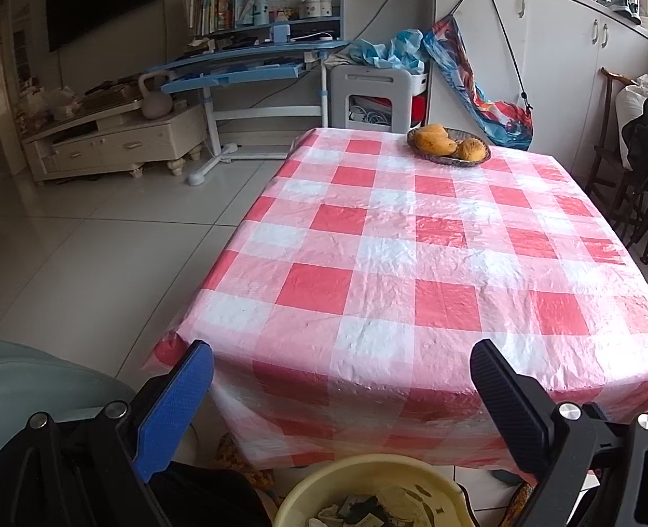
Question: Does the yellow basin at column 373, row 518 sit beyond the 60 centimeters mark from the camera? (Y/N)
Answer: N.

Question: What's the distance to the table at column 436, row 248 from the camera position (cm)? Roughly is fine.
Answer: 31 centimeters.

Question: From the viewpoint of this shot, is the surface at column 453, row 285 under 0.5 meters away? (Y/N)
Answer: Y.

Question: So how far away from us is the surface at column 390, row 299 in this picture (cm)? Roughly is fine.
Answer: 26 centimeters.

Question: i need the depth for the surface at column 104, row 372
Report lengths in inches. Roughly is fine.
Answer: 26 inches.

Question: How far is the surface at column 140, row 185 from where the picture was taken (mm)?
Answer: 1444 millimeters.

